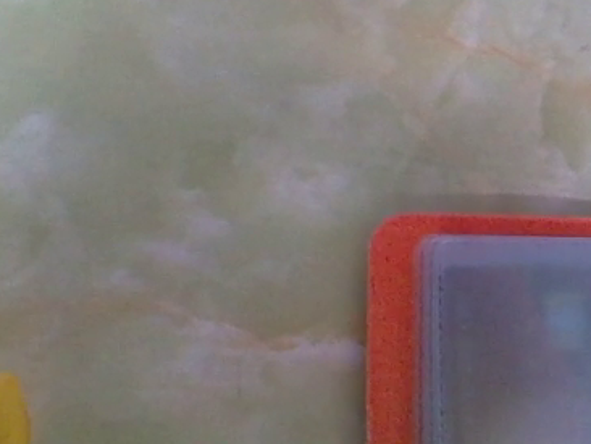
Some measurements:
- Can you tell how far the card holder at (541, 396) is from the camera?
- About 129 millimeters.
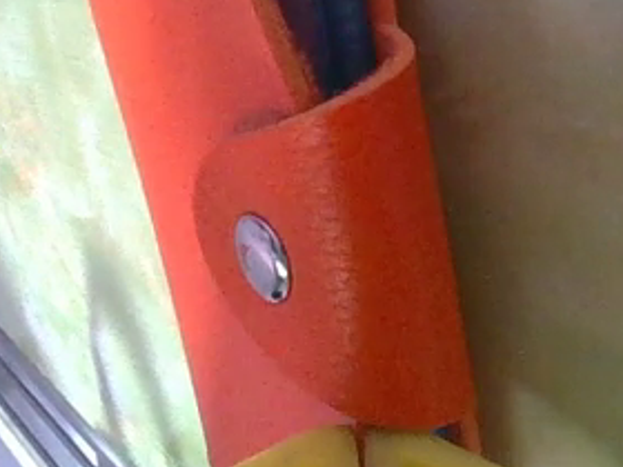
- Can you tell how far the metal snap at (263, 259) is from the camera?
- About 97 millimeters.
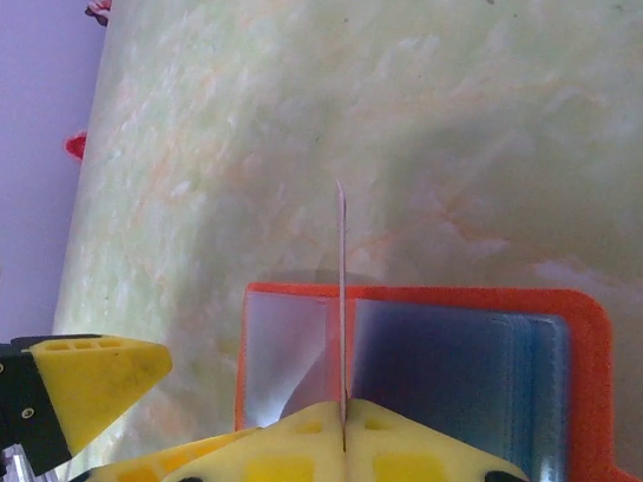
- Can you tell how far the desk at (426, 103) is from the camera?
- About 143 millimeters.
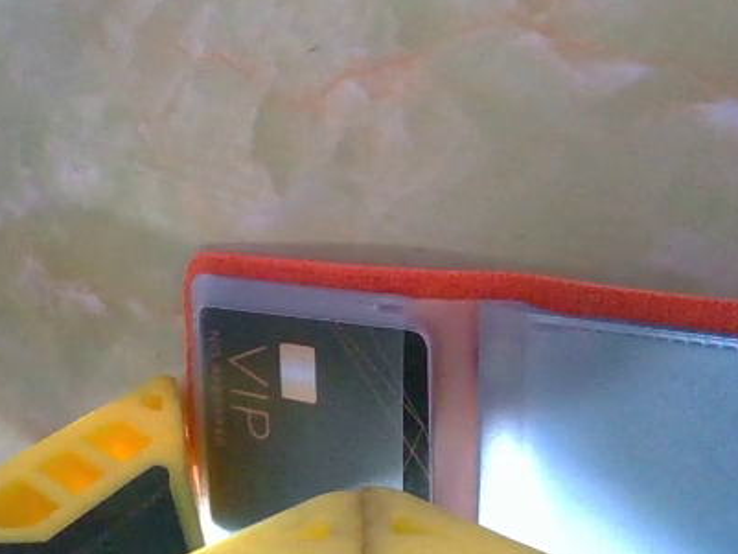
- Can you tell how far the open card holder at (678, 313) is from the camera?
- About 110 millimeters.
